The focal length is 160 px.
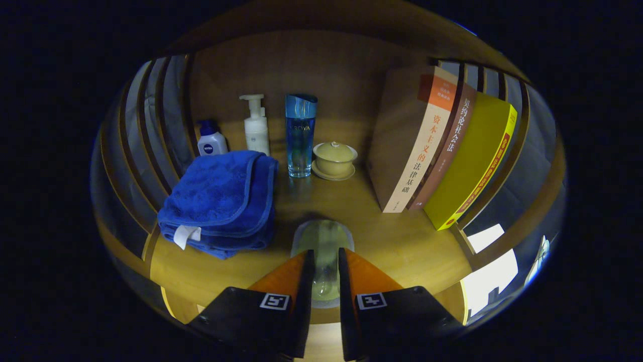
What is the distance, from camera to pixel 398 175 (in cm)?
23.0

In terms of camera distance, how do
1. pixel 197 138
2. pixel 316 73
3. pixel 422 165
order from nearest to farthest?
pixel 422 165 → pixel 316 73 → pixel 197 138

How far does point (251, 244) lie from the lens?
0.560 feet

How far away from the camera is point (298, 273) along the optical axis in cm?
9.9

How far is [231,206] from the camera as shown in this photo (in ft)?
0.58

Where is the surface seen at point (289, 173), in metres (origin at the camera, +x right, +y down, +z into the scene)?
(-0.080, -0.035, 0.350)

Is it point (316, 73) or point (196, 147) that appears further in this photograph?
point (196, 147)

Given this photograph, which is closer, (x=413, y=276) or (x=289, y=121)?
(x=413, y=276)

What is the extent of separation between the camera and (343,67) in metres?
0.24

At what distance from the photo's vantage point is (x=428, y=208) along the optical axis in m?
0.27

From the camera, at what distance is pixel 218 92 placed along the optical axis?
230 mm

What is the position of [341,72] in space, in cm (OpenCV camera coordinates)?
(3.0, -26.0, 24.5)

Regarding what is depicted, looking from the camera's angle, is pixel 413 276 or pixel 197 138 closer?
pixel 413 276

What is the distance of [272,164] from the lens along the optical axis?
0.23m

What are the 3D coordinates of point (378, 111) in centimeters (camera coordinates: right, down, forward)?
(11.4, -19.1, 31.2)

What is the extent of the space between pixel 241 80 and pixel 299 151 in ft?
0.72

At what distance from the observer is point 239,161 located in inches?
8.37

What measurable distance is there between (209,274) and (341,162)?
0.996 ft

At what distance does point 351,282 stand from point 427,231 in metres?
0.23

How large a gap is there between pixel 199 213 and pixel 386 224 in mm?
283

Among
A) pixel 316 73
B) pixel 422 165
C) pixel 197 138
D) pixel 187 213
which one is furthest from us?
pixel 197 138

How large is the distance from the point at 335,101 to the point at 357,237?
295 millimetres

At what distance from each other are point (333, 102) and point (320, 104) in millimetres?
26
